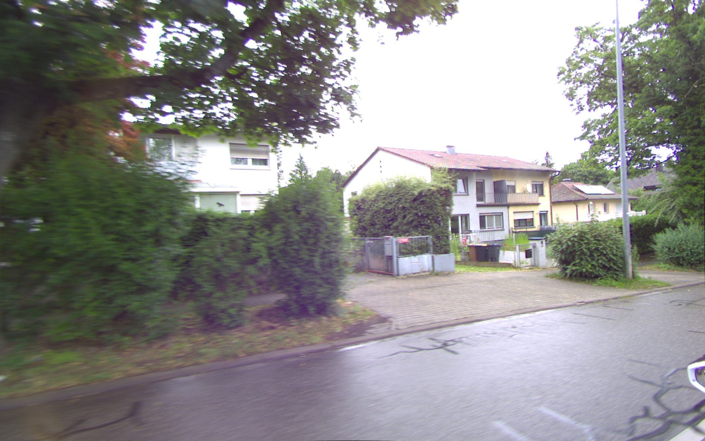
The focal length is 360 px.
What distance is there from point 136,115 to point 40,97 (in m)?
2.72

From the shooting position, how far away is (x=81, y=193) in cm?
460

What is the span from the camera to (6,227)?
487 centimetres

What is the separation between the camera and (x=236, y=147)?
1865 cm

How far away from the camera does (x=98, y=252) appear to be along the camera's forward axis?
14.4 feet

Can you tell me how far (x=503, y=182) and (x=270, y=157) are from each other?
832 inches

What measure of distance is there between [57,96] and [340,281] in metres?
4.67

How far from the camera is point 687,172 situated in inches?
598

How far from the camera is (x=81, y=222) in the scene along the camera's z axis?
438cm

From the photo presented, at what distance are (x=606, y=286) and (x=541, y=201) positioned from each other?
29148 millimetres

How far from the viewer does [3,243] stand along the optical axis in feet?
15.4

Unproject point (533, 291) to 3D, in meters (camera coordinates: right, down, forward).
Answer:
(4.45, 1.67, 8.83)

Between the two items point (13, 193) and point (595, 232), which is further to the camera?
point (595, 232)

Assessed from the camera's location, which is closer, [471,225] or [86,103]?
[86,103]

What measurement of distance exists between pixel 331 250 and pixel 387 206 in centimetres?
766

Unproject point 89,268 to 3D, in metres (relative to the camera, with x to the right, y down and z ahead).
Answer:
(-3.33, 0.58, 4.61)

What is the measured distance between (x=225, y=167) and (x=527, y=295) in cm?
1500

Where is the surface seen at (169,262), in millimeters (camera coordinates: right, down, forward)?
(-2567, 575, 5092)

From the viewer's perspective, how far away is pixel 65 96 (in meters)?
4.78

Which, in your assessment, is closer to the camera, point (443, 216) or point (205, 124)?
point (205, 124)

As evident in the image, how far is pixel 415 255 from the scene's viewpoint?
37.5ft

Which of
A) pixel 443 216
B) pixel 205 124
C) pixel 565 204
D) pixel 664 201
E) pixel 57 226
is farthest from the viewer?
pixel 565 204

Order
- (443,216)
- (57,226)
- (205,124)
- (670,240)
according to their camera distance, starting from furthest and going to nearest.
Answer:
1. (670,240)
2. (443,216)
3. (205,124)
4. (57,226)
